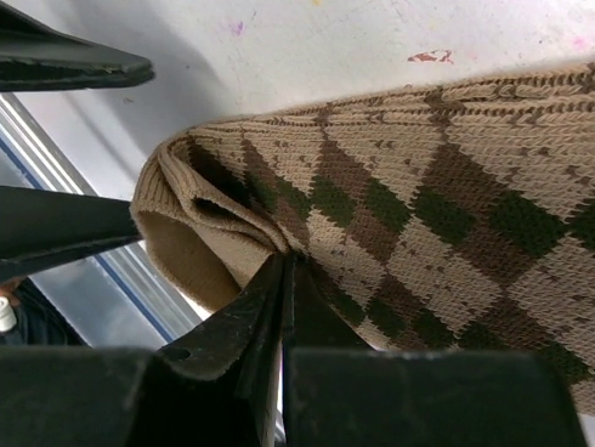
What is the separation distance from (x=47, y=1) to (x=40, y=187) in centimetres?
18.7

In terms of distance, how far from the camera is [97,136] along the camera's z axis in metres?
0.215

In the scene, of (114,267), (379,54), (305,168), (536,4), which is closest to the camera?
(536,4)

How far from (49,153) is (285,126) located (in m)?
0.219

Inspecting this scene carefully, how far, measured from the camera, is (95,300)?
17.68 inches

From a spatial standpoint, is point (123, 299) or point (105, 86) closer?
point (105, 86)

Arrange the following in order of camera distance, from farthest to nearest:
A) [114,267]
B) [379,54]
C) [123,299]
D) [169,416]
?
[123,299] > [114,267] > [379,54] > [169,416]

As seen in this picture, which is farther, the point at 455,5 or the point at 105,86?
the point at 105,86

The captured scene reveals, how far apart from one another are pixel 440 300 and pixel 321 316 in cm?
3.1

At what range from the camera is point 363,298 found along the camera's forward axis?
12.9 centimetres

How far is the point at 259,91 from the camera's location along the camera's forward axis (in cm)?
12.3

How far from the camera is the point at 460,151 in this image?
82mm

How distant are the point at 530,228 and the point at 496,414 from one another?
5.9 cm

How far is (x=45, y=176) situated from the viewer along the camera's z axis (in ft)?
1.001

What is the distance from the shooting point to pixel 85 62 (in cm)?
11.1

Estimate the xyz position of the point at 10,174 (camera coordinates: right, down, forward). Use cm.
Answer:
(-22.1, -3.8, 36.6)

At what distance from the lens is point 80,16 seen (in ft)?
0.525

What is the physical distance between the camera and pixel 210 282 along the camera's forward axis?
158mm

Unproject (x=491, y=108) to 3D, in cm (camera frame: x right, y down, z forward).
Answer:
(3.1, -1.9, 7.6)

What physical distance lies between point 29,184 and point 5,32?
23.6cm

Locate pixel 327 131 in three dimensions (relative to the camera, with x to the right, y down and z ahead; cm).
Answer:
(0.6, -2.0, 10.3)

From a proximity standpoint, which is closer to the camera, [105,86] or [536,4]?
[536,4]

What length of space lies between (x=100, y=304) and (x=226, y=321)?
397 millimetres
